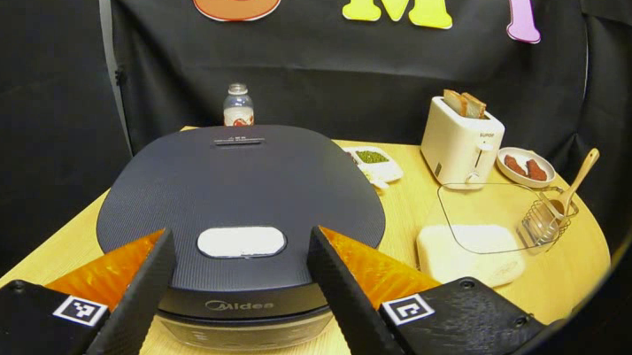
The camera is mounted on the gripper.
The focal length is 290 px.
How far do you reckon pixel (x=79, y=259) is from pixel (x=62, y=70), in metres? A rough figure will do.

0.61

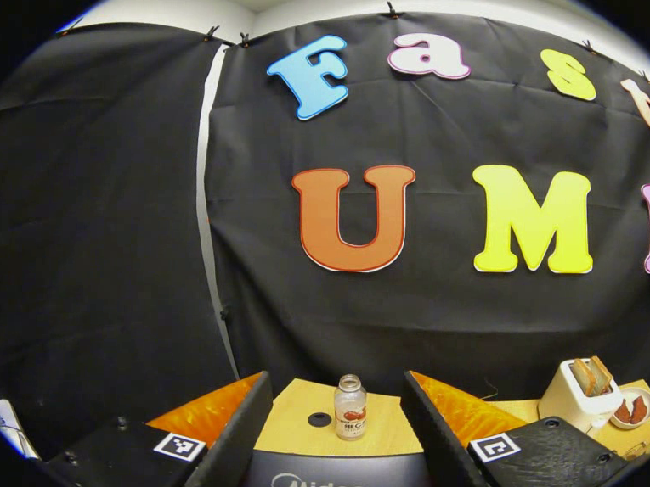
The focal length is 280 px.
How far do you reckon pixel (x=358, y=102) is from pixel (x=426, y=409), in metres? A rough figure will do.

0.71

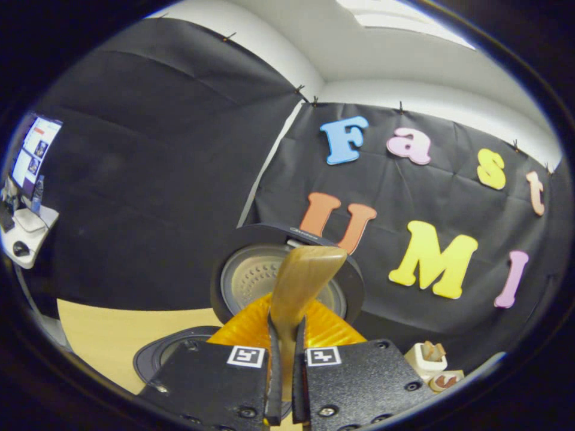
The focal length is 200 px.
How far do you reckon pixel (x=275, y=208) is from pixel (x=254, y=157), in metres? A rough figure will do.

0.36

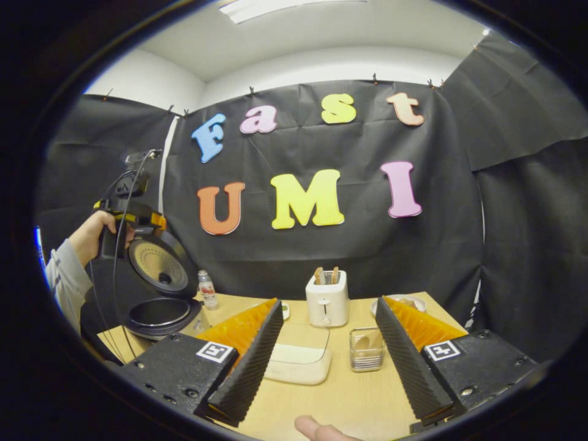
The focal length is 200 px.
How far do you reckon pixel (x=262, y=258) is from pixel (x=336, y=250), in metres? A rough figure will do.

0.37

